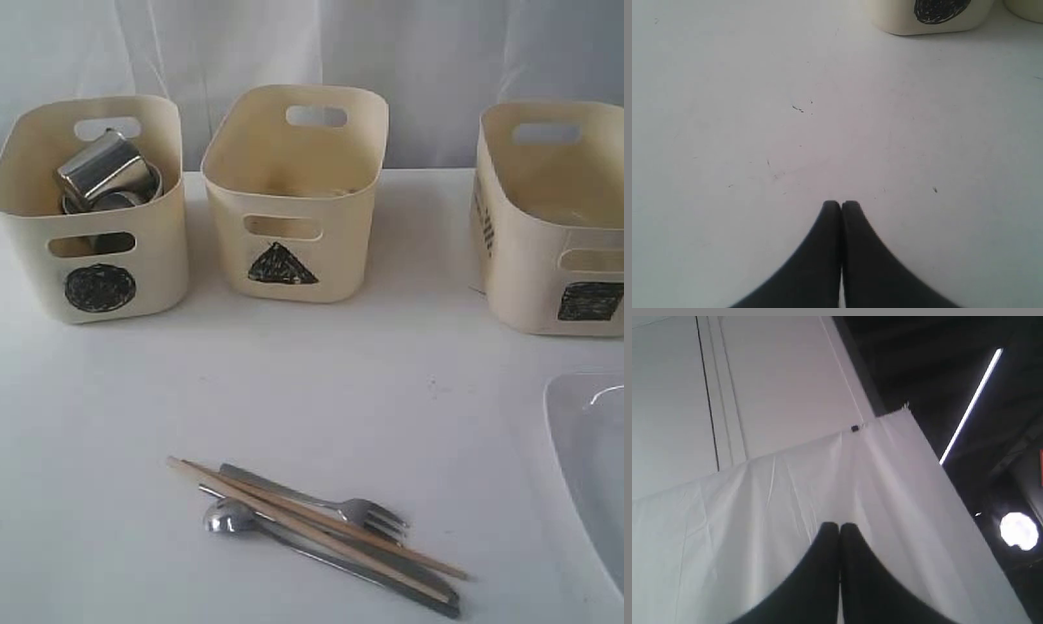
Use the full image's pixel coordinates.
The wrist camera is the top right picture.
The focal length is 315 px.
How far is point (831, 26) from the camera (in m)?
0.42
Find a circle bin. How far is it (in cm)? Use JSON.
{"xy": [934, 12], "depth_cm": 37.0}
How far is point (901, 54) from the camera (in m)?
0.38
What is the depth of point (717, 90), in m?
0.33
